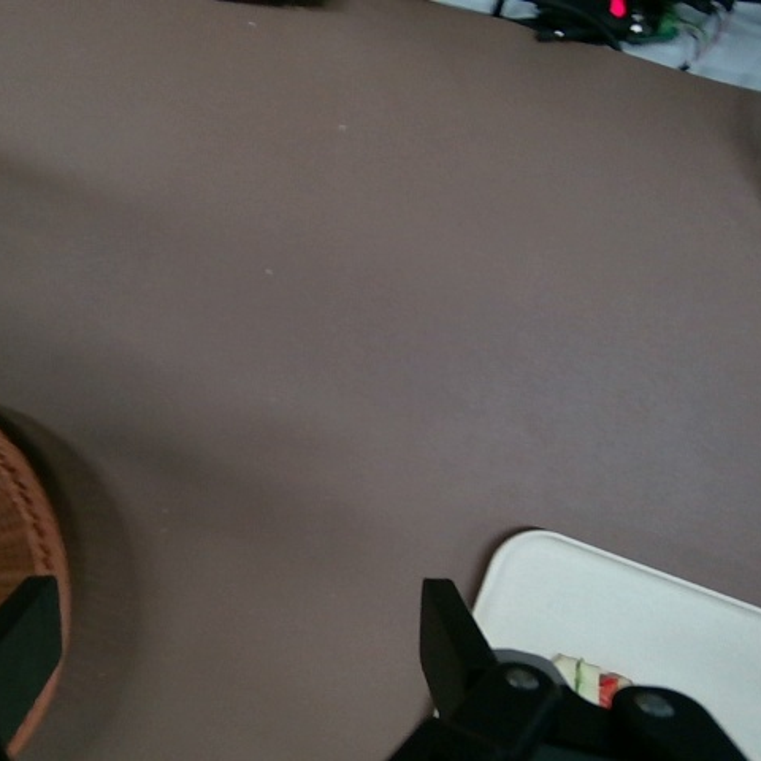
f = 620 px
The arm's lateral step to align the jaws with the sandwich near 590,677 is 207 millimetres to the right.
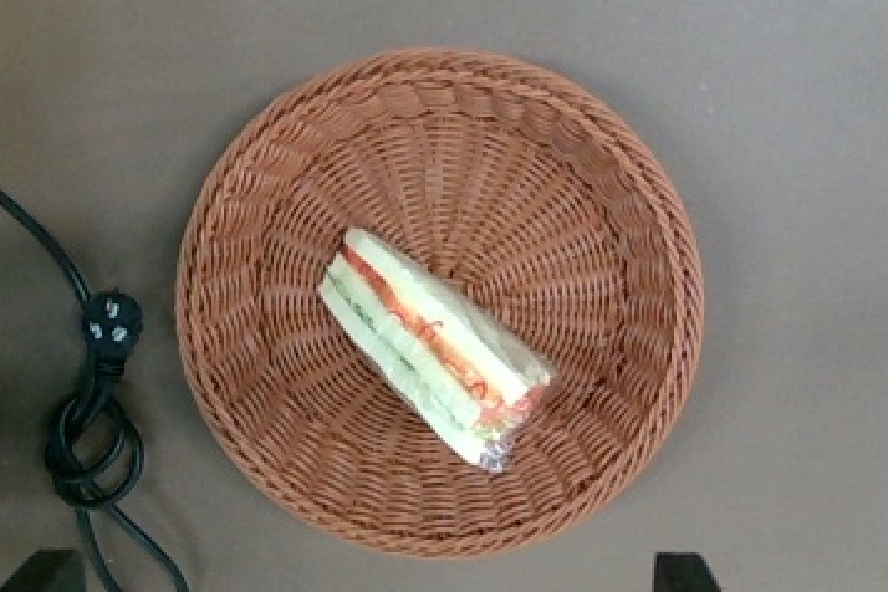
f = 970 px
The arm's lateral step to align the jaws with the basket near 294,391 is 80 millimetres to the left.
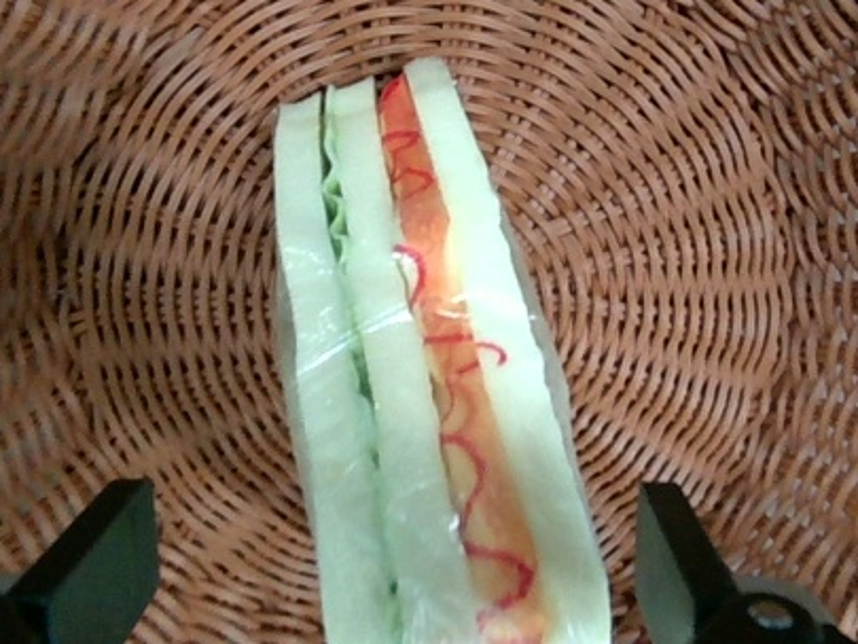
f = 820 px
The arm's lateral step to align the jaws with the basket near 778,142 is 107 millimetres to the right.
